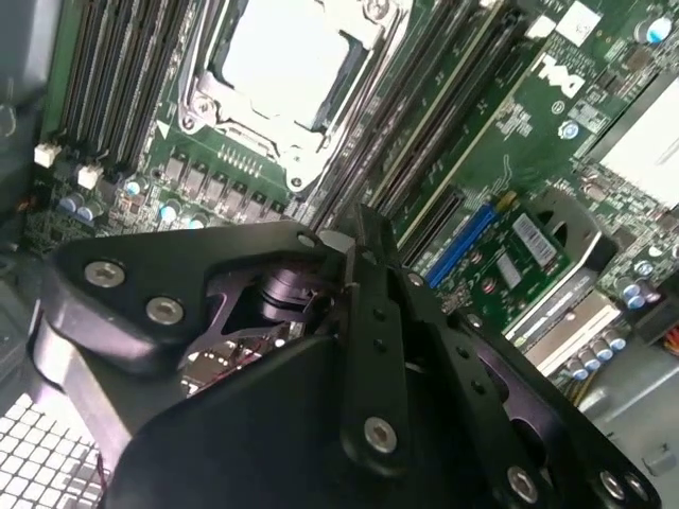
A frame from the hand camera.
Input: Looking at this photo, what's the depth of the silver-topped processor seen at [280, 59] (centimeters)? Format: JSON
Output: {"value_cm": 17.0}
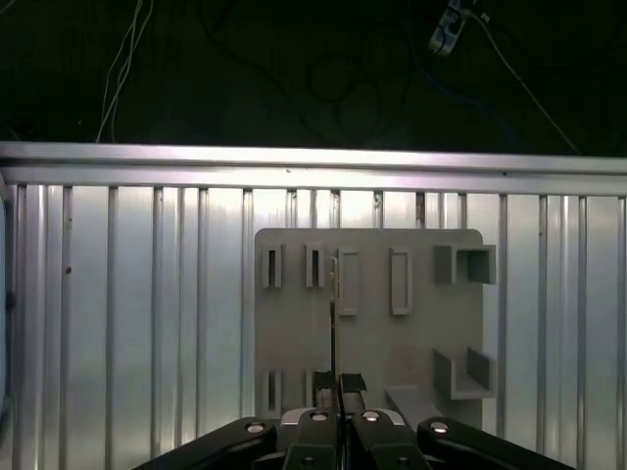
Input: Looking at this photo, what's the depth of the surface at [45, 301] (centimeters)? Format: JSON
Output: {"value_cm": 34.0}
